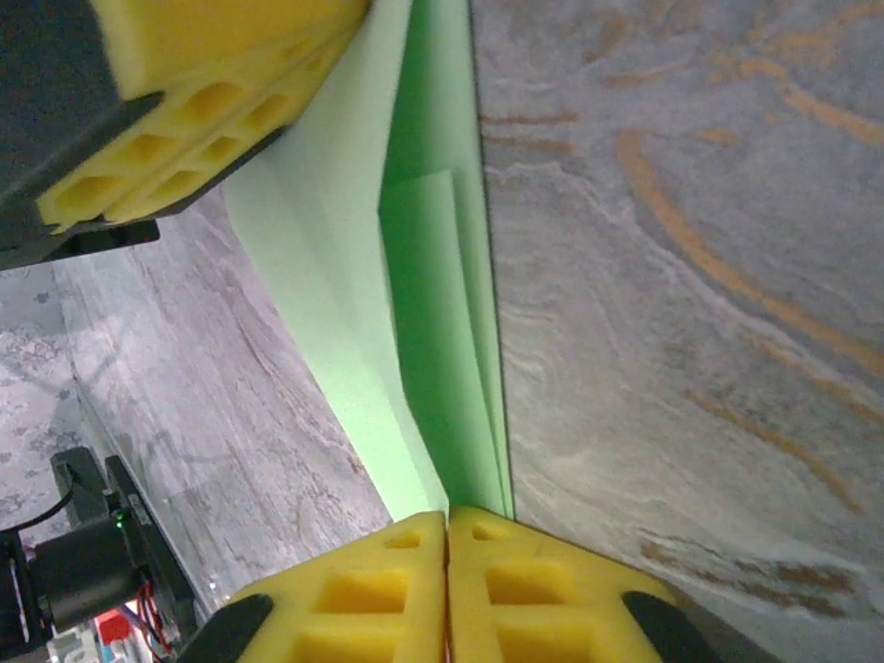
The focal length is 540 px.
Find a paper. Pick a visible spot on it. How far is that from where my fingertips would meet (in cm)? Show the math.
Where the fingertips would meet: pixel (450, 536), depth ≈ 9.3 cm
Paper: pixel (305, 200), depth ≈ 11.1 cm
Ahead = object depth − fingertip depth = 11.1 − 9.3 = 1.8 cm
Right of the fingertips ≈ -2.9 cm
Down from the fingertips ≈ -6.2 cm
Straight-line distance = √(ahead² + right² + down²) = √(1.8² + (-2.9)² + (-6.2)²) = 7.1 cm
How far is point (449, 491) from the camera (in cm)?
9.4
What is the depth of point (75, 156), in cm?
7.0
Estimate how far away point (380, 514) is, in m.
0.120
